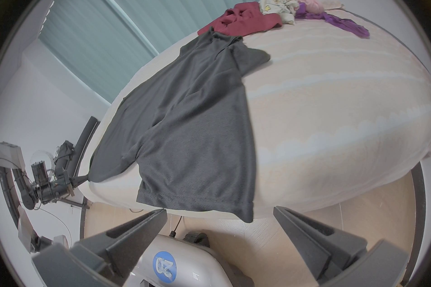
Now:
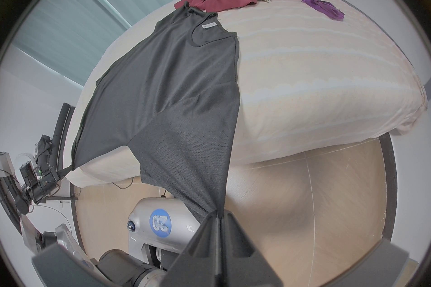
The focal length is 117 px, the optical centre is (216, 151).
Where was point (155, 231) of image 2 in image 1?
[158, 273]
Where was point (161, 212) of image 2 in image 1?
[167, 255]
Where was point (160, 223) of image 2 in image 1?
[164, 267]
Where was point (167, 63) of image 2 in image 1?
[186, 90]
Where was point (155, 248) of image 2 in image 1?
out of view
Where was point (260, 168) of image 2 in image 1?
hidden
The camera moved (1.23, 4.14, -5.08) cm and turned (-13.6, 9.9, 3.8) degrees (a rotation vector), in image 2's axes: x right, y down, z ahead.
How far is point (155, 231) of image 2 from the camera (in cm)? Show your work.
In image 1: (158, 273)
Lens distortion: too large to triangulate
Estimated depth ≈ 31.4 cm
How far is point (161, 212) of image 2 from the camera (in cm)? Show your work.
In image 1: (167, 255)
Lens distortion: too large to triangulate
Estimated depth ≈ 32.8 cm
